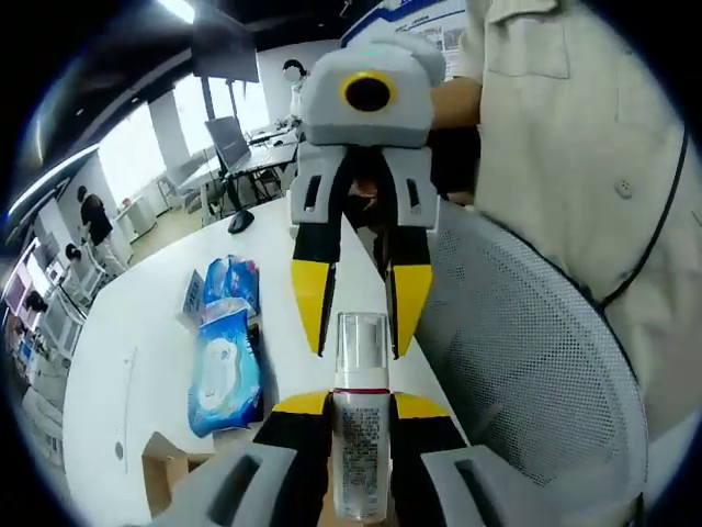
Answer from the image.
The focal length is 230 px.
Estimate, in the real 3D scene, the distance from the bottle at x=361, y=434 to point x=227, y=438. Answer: Approximately 25.5 centimeters.
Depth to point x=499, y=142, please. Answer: Approximately 18.9 centimeters.
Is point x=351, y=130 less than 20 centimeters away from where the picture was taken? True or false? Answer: True.
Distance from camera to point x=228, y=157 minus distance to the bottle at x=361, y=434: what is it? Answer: Approximately 59.9 centimeters.
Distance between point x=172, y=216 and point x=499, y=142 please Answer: Approximately 446.2 centimeters.
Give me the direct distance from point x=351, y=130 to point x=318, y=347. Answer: Approximately 12.0 centimeters.
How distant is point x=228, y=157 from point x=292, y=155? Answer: Approximately 26.0 centimeters.
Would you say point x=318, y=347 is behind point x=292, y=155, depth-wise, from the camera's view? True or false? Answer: False.
